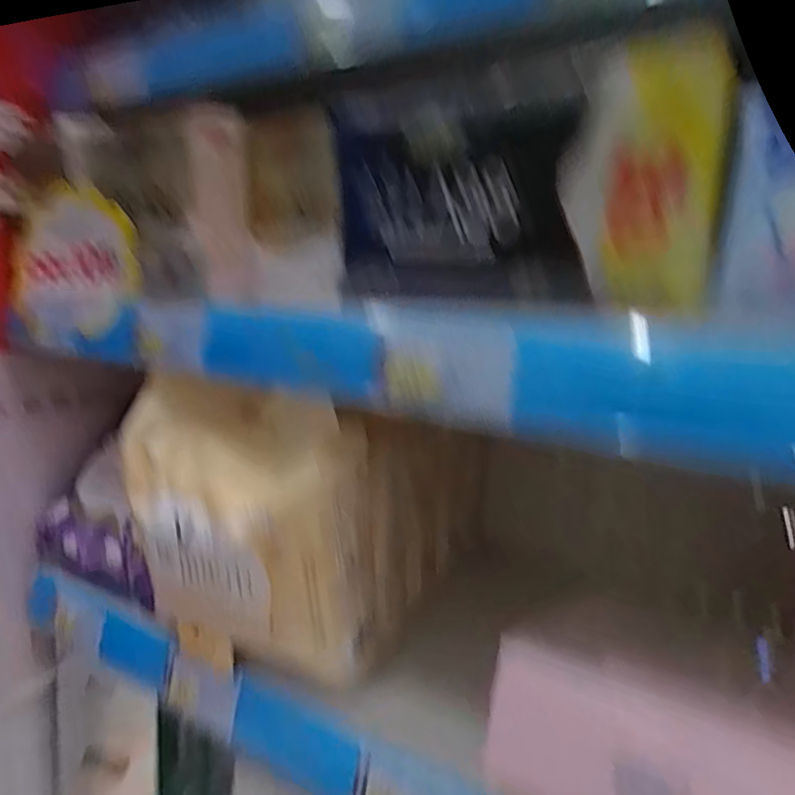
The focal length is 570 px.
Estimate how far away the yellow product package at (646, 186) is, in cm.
20.3
